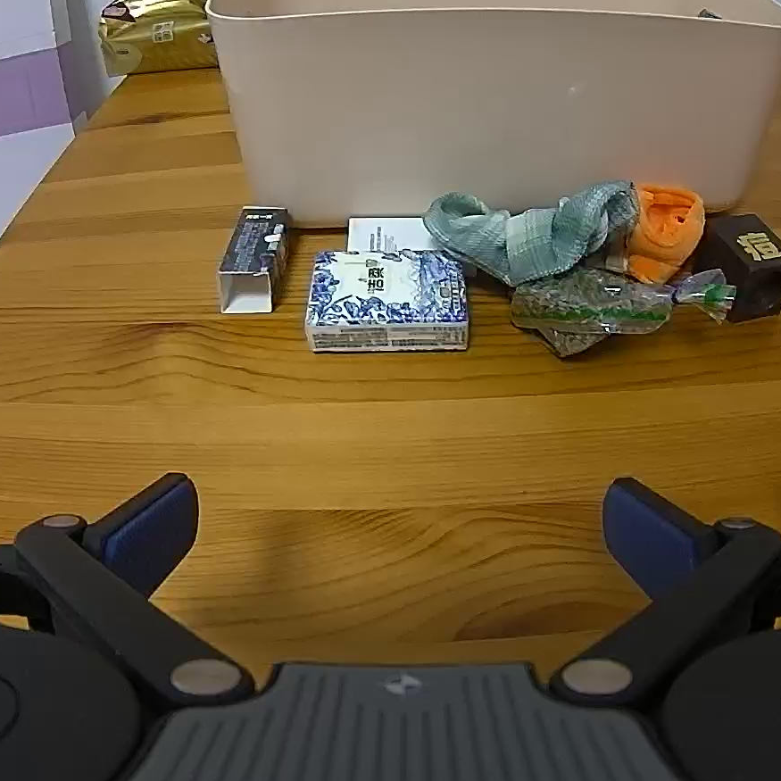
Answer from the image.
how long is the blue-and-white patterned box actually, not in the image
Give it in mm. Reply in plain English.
Taking its longest dimension, the blue-and-white patterned box measures about 65 millimetres.
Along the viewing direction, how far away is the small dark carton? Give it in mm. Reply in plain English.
Seen from the camera, the small dark carton lies at a depth of 292 millimetres.
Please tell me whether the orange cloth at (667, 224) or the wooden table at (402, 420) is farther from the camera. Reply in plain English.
Between the orange cloth at (667, 224) and the wooden table, the one lying at greater depth is the orange cloth.
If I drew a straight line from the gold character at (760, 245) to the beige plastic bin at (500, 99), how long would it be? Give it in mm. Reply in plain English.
In the real scene, the gold character and the beige plastic bin are separated by 138 millimetres, point to point.
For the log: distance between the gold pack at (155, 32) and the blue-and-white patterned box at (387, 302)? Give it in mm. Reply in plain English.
A straight line from the gold pack to the blue-and-white patterned box would be 414 millimetres long.
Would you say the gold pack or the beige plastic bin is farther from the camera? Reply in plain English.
Given the gold pack and the beige plastic bin, the farther one from the lens is the gold pack.
